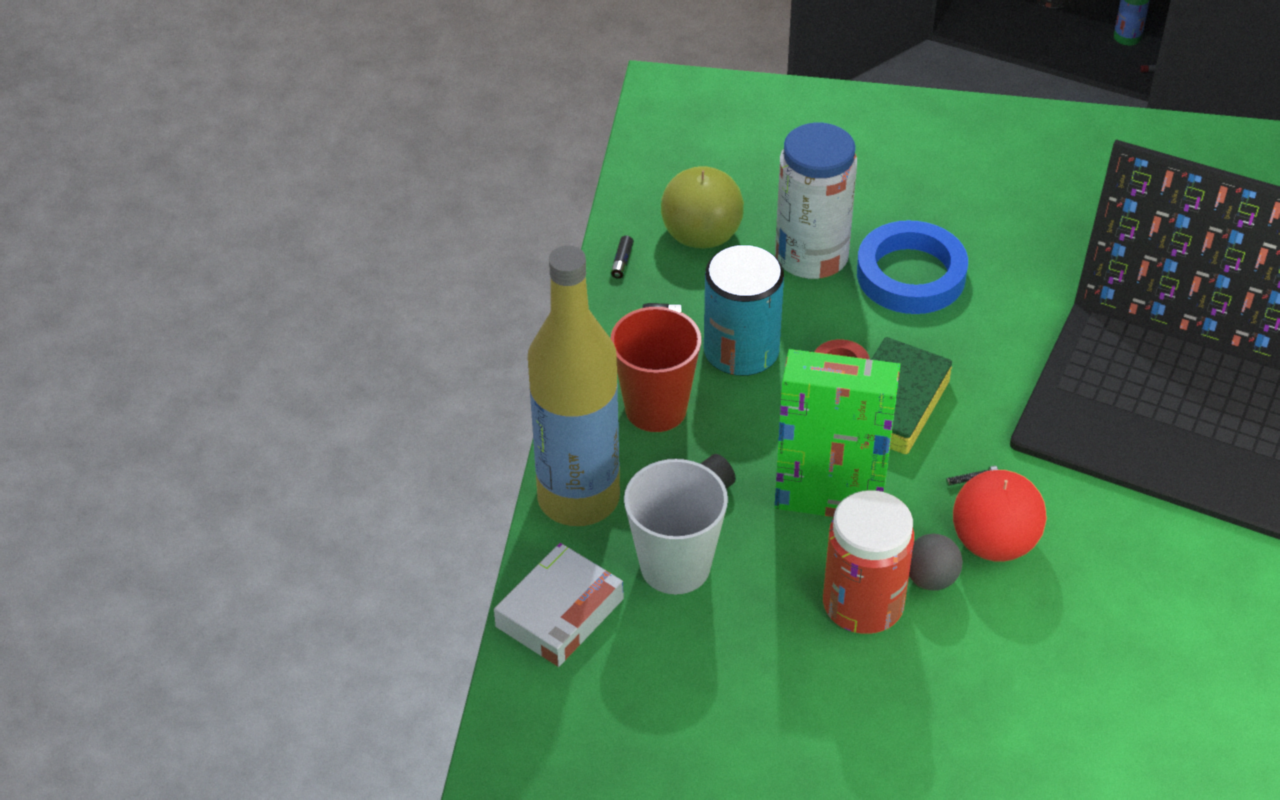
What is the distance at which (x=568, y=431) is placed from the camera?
1.78m

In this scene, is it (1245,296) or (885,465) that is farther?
(1245,296)

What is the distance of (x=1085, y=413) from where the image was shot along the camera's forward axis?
6.381ft

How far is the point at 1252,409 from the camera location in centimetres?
194.5

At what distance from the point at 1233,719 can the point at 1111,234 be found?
49.7cm

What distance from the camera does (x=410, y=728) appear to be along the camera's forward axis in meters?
2.61

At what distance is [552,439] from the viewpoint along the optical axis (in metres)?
1.79

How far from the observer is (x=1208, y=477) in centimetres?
189.1

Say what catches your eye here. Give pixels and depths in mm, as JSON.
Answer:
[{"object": "battery", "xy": [622, 257], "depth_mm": 2088}, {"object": "box", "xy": [559, 604], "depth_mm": 1782}]

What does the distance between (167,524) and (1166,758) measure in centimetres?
156.9

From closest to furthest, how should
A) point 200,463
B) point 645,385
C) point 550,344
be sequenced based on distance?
point 550,344 → point 645,385 → point 200,463

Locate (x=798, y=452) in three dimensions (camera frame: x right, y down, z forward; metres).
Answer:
(0.140, 0.046, 1.822)

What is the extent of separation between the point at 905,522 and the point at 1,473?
1.62m

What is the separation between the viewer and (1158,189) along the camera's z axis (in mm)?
1934

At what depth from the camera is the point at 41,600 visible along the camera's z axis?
2.75m

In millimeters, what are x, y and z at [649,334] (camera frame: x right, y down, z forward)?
(9, -62, 1942)

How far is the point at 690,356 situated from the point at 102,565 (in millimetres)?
1218

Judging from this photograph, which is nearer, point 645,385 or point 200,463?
point 645,385
